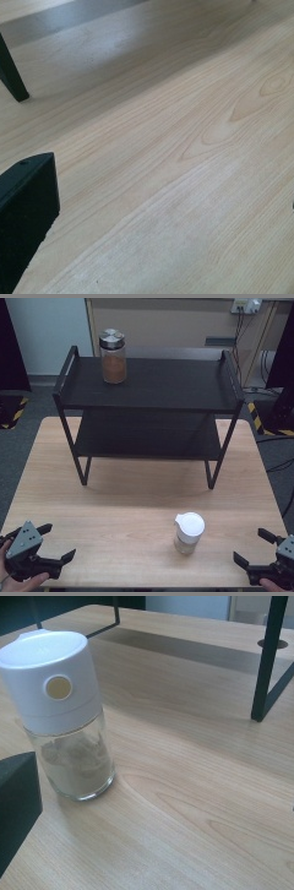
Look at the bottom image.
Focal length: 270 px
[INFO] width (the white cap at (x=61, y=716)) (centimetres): 6.4
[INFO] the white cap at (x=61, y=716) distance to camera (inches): 7.9
